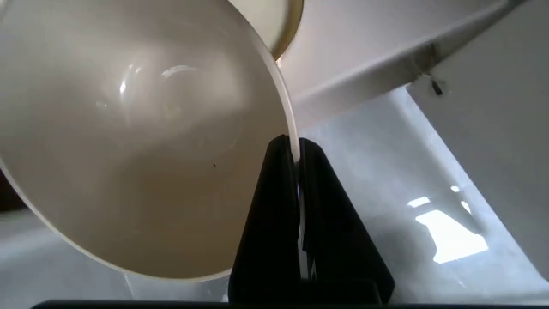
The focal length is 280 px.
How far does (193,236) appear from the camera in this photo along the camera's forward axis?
172mm

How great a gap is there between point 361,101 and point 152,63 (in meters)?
0.418

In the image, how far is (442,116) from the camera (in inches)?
15.60

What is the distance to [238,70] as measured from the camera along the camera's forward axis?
0.163 metres

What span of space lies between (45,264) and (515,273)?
0.981m

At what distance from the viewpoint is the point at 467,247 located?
23.13 inches

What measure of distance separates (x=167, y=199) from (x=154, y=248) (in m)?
0.033

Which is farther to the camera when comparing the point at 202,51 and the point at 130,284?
the point at 130,284

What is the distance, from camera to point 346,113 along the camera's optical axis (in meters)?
0.626

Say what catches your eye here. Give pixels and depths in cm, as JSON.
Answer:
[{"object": "bowl", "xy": [147, 147], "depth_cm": 19.1}]

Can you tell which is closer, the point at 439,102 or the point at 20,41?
the point at 20,41

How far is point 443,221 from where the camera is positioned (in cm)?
59.5

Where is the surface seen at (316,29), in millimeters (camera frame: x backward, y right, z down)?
(-250, 38, -110)

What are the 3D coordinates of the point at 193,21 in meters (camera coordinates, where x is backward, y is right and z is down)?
(-0.150, -0.043, -0.071)

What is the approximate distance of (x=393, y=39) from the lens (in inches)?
9.25

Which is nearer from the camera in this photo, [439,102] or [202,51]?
[202,51]

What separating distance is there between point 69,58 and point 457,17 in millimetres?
275

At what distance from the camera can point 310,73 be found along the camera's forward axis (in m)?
0.255
